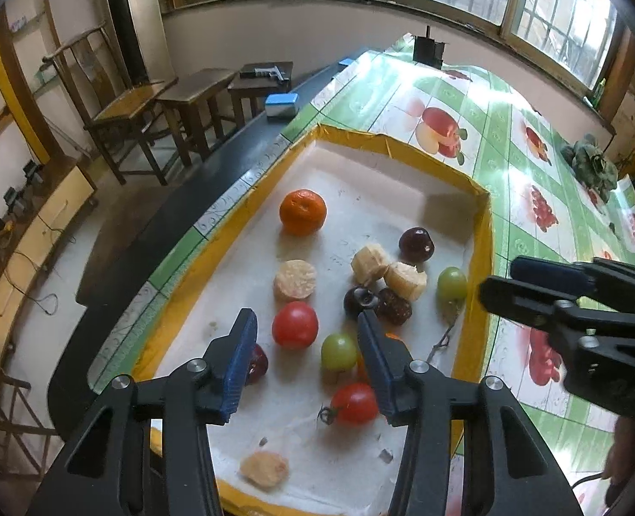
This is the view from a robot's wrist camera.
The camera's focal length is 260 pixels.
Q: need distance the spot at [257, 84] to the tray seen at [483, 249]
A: about 1.107 meters
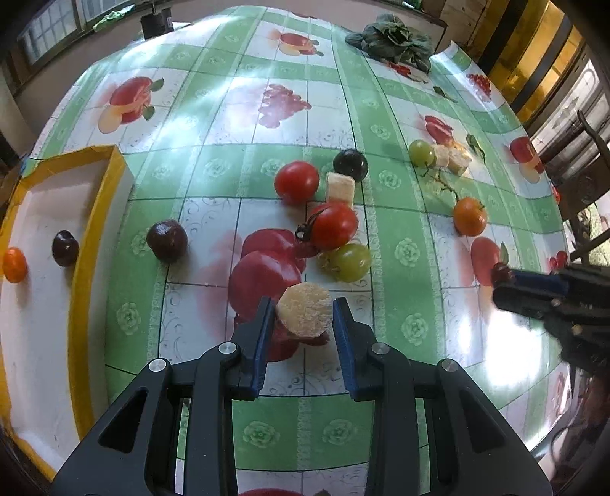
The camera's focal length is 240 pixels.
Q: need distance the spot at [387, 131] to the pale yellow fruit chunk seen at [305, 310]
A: about 0.213 meters
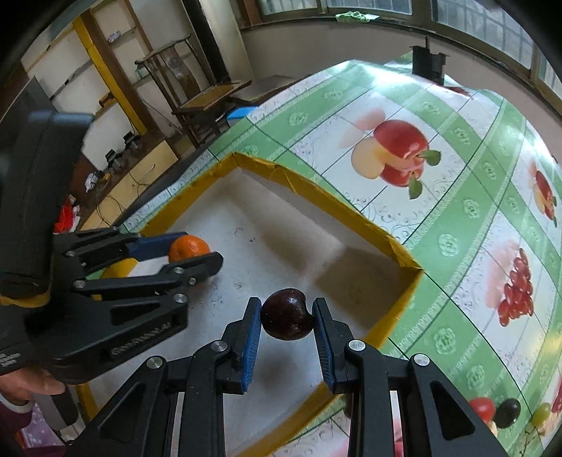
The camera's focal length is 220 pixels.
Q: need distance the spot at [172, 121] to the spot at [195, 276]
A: about 2.030 meters
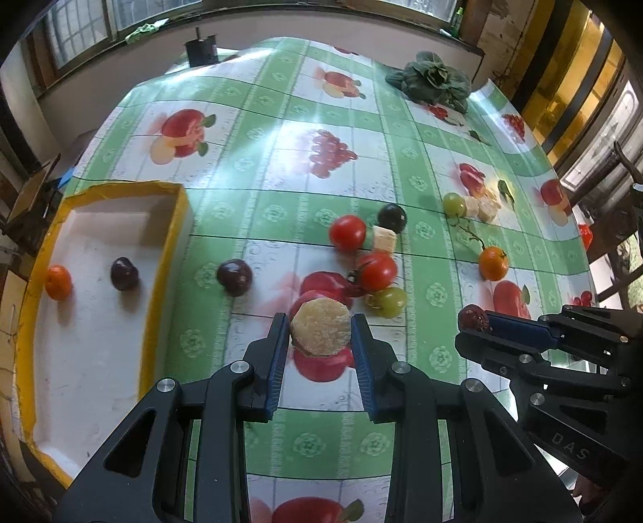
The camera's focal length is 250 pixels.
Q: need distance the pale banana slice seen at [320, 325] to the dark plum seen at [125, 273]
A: about 0.172 meters
